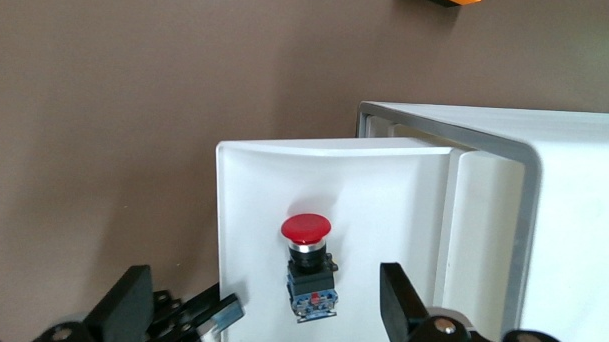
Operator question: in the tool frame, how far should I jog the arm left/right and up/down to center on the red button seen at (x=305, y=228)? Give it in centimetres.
Right 2.2cm; down 2.7cm.
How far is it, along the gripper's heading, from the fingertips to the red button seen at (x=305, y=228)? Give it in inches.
4.6in.
